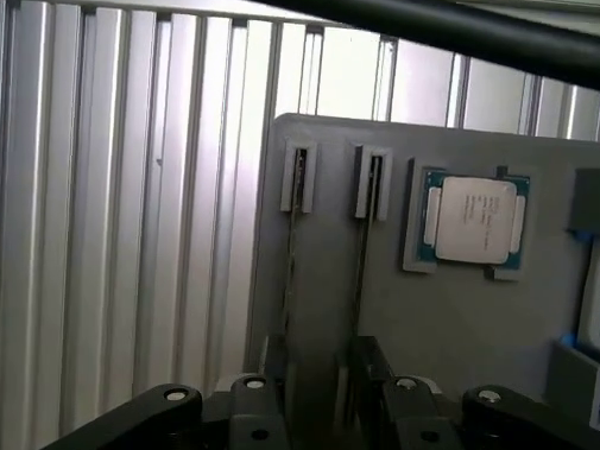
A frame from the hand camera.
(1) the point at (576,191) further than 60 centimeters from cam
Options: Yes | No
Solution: No
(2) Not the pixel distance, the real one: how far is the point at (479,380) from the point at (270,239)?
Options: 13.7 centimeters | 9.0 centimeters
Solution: 13.7 centimeters
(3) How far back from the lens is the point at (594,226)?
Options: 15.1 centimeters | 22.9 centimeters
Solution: 22.9 centimeters
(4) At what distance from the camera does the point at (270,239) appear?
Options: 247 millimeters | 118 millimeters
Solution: 247 millimeters
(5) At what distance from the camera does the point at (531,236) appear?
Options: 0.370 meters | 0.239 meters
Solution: 0.239 meters
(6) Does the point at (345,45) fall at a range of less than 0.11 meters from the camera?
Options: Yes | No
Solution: No
